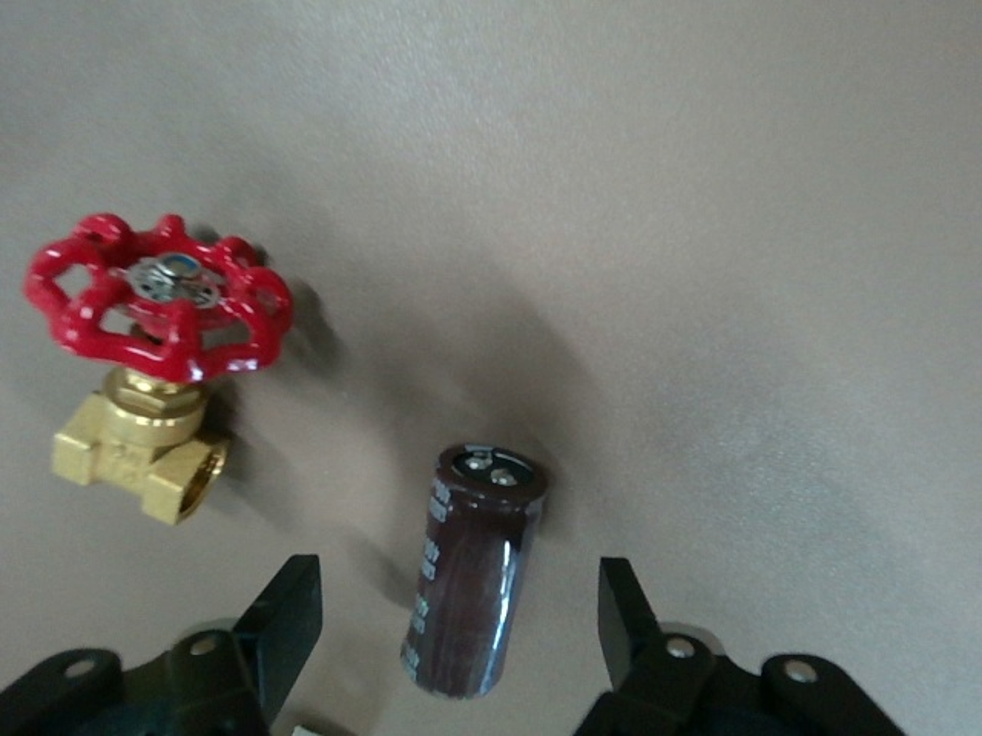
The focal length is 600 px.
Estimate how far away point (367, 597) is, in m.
0.183
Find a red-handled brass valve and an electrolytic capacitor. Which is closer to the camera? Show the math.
Red-handled brass valve: pixel (155, 353), depth: about 11.6 cm
Electrolytic capacitor: pixel (476, 575), depth: about 15.0 cm
Compare the depths: 11.6 < 15.0
Closer: red-handled brass valve
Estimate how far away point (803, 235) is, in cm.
15.0
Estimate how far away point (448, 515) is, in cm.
14.7
